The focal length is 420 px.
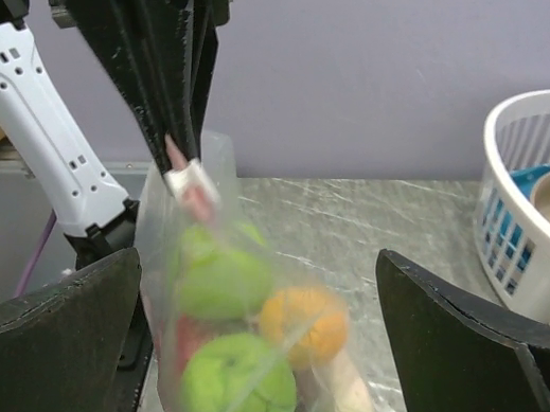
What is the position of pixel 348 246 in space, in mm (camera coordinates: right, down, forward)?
(105, 58, 602)

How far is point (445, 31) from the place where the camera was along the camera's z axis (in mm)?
583

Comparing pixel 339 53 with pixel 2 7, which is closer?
pixel 2 7

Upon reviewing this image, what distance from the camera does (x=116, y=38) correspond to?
0.138 m

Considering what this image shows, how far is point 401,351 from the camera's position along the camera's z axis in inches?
4.73

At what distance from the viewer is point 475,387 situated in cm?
7.7

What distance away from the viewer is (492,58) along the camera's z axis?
606 mm

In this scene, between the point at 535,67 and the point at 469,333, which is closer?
the point at 469,333

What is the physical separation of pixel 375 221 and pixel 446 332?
56.0cm

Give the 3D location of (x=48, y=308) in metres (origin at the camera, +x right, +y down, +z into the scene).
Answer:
(-0.050, 0.022, 0.090)

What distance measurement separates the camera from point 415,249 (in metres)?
0.594

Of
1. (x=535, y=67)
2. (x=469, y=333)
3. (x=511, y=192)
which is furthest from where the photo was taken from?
(x=535, y=67)

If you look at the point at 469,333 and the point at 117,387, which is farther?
the point at 117,387

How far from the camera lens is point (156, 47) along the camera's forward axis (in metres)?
0.141

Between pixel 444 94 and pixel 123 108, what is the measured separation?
517mm

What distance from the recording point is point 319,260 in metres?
0.583

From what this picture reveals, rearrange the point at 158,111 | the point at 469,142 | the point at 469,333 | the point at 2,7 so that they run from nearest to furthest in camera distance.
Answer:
the point at 469,333
the point at 158,111
the point at 2,7
the point at 469,142

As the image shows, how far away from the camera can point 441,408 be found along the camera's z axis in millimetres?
92

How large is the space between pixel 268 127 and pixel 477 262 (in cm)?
37.6

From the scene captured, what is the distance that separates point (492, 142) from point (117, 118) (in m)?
0.573

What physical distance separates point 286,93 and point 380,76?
0.145 meters

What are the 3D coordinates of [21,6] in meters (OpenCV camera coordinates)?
(-0.214, -0.168, 0.346)

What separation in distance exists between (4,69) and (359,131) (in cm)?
50.5
